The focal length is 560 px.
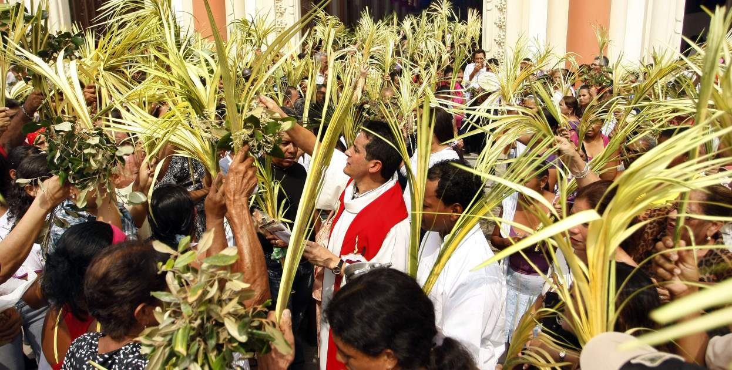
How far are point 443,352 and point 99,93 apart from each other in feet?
11.4

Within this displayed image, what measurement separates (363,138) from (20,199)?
1.83 m

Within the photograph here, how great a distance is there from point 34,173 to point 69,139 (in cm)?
64

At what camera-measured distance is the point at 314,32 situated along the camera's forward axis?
11.8 m

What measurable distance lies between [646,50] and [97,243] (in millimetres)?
11310

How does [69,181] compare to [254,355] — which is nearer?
[254,355]

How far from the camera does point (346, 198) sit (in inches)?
119

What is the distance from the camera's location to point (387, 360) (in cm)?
156

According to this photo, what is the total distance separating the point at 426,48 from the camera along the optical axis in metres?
10.3

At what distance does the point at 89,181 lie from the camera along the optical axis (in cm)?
237

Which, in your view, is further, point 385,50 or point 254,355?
point 385,50

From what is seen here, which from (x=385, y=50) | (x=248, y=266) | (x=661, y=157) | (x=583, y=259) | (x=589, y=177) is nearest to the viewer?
(x=661, y=157)

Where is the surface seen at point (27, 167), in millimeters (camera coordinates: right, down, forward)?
(-1744, -92, 2867)

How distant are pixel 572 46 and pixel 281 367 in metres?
11.8

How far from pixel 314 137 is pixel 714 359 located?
2.10 meters

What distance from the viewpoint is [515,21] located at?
486 inches

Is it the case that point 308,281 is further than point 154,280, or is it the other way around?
point 308,281

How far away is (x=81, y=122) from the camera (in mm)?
2592

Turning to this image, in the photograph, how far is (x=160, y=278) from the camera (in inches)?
71.0

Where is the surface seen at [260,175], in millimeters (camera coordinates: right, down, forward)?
(-623, -57, 3291)

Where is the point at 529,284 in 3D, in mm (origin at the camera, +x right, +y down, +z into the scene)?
(893, 545, 3049)

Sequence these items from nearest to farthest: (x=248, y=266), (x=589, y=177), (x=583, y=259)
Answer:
1. (x=248, y=266)
2. (x=583, y=259)
3. (x=589, y=177)

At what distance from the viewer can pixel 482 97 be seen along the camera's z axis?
8117 mm
